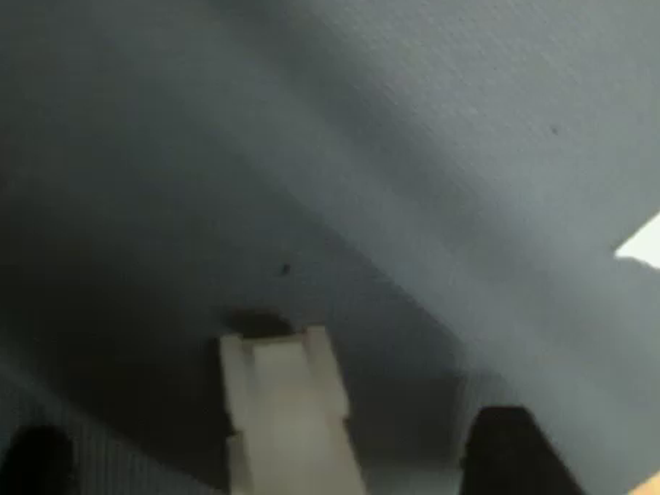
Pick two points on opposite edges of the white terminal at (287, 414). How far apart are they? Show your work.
Actual size: about 1.2 cm
Endpoints: (231, 419), (347, 410)
Size in pixels = sqrt((347 - 231)^2 + (419 - 410)^2) = 116 px
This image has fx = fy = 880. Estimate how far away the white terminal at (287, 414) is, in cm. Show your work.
Depth = focal length * actual size / size in pixels = 880 * 1.2 / 116 = 9.1 cm
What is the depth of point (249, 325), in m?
0.101
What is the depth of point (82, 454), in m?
0.106
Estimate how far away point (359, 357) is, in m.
0.105
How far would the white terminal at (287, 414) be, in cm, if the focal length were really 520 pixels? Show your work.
Depth = focal length * actual size / size in pixels = 520 * 1.2 / 116 = 5.4 cm
